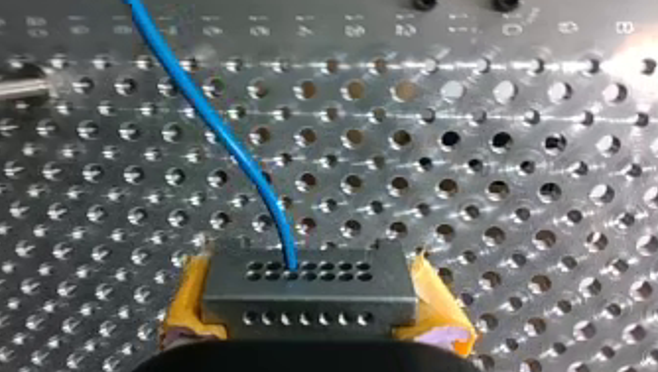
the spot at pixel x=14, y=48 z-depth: 26.0cm
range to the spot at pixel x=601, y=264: 25.3cm
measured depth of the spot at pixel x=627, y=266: 25.2cm
